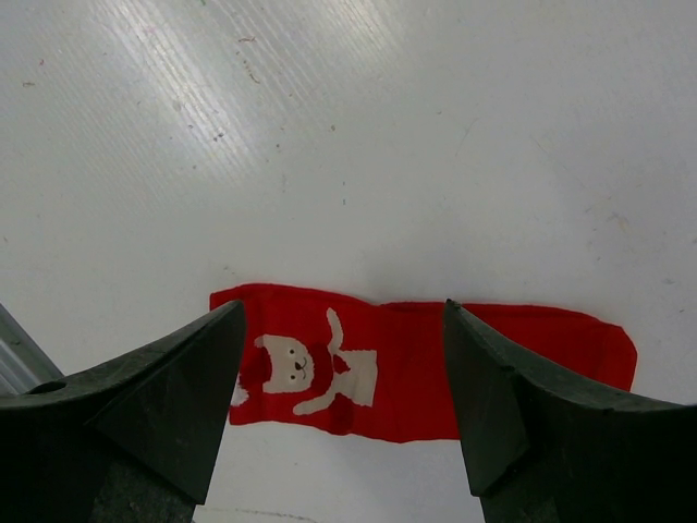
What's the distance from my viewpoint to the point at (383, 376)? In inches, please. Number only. 9.5
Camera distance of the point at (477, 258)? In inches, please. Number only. 9.5
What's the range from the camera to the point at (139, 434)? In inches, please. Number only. 3.1
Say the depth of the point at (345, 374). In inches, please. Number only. 9.6
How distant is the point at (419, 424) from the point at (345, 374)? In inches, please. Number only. 2.2
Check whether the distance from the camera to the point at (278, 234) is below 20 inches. yes
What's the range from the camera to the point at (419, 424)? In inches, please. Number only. 10.0
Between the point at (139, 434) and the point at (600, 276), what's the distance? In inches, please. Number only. 9.5
